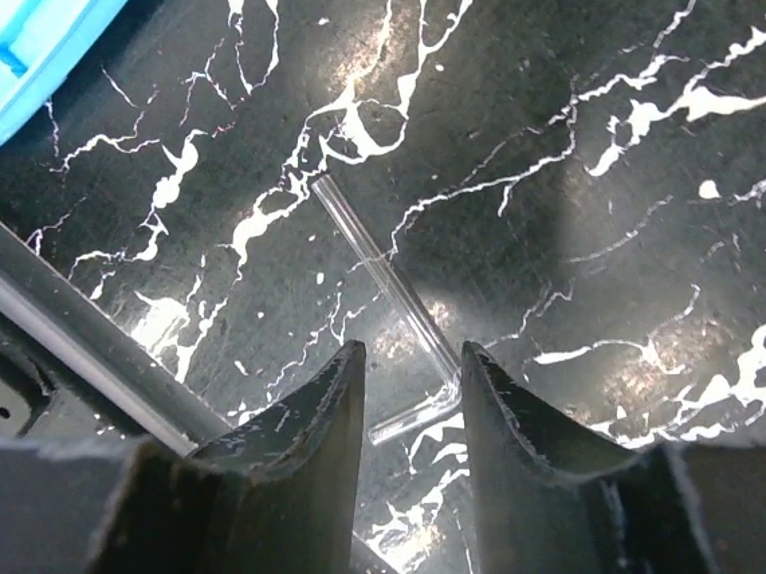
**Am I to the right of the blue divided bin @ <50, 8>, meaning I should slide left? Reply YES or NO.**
YES

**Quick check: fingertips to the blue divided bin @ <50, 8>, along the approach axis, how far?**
~9.5 cm

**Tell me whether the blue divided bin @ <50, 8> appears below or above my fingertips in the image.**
above

